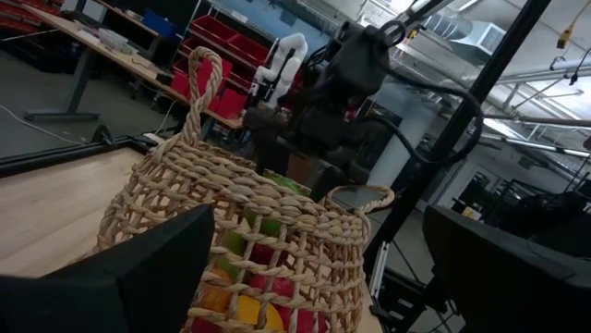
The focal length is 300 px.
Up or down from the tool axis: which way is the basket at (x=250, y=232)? down
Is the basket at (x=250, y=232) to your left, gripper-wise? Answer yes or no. Yes
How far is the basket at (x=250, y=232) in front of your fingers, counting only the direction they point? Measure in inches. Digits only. 4.5
